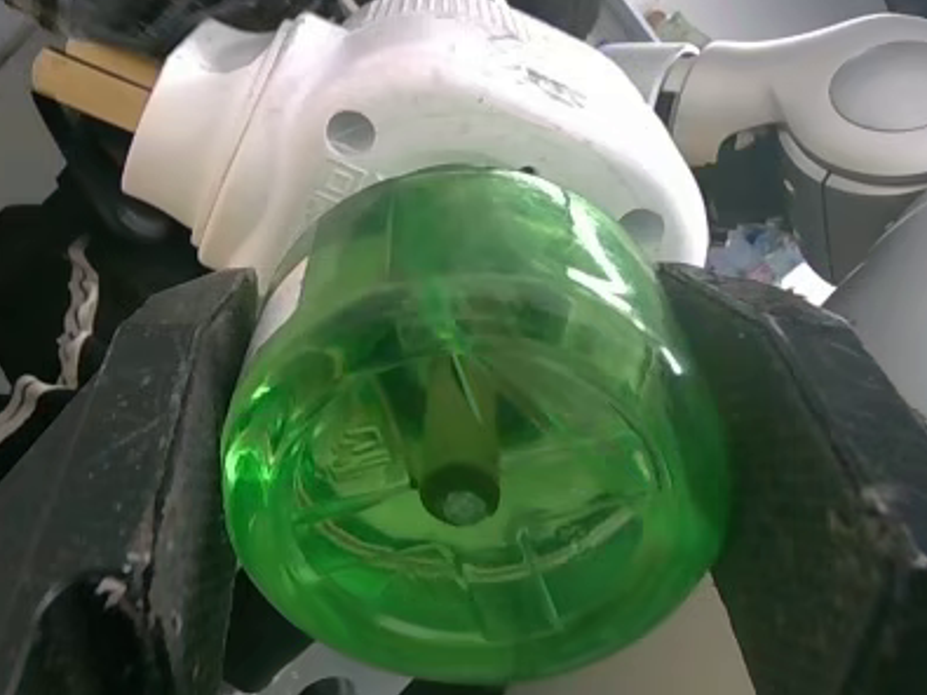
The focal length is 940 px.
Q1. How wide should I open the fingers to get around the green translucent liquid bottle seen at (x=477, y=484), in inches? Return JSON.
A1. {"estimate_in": 1.6}

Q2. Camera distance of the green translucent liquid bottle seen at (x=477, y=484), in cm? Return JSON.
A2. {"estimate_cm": 7.5}

